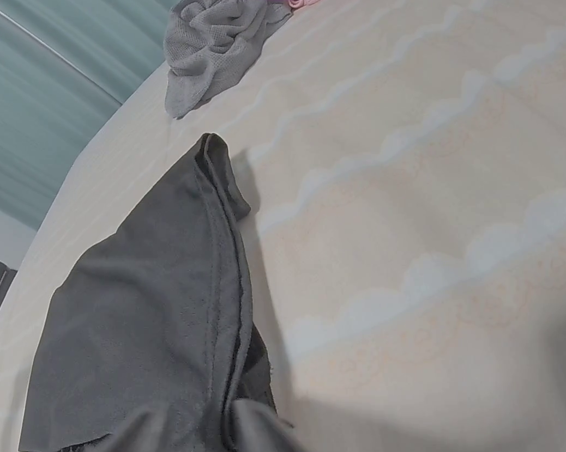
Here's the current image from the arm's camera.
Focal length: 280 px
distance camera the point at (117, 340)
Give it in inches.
6.4 inches
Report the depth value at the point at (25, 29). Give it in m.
0.953 metres
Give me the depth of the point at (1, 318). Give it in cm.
55.3 centimetres
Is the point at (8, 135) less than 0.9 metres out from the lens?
no
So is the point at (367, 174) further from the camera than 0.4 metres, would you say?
no
